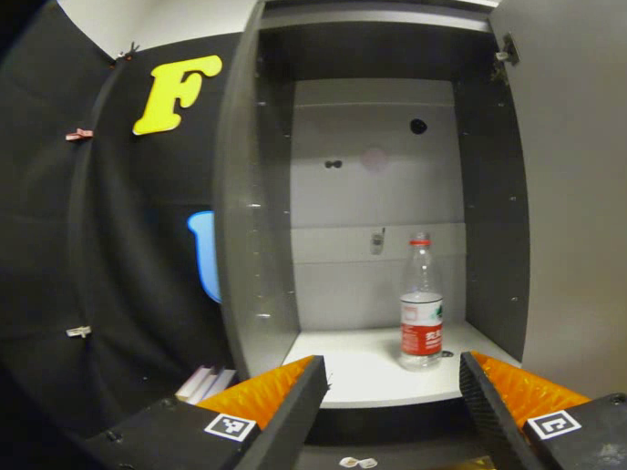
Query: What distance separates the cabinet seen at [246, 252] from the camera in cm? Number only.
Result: 35.4
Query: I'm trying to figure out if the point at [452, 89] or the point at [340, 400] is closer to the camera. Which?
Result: point at [340, 400]
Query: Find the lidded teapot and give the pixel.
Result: No lidded teapot in this image
